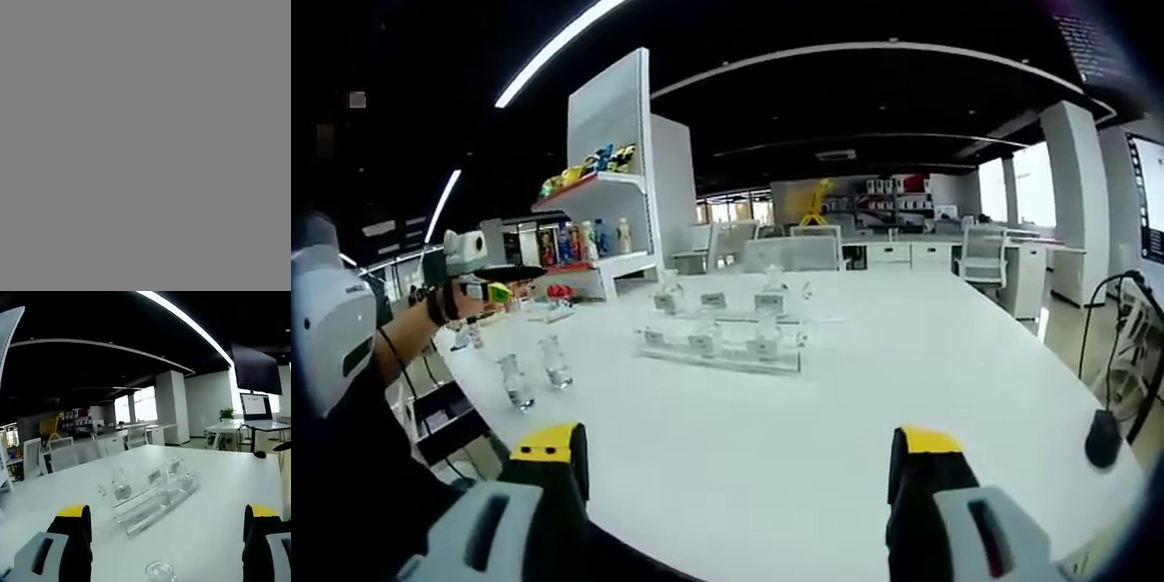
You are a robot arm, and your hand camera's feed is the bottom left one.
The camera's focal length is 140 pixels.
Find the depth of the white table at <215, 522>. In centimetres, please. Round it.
Approx. 28 centimetres

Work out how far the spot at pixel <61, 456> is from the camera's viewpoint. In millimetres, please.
Approx. 977 millimetres

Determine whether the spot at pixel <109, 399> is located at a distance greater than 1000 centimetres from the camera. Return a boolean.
False

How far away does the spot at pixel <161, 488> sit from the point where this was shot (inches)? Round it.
Approx. 16 inches

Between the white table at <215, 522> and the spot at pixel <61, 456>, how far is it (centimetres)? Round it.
Approx. 111 centimetres

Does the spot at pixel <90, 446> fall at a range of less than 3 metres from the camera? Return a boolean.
True

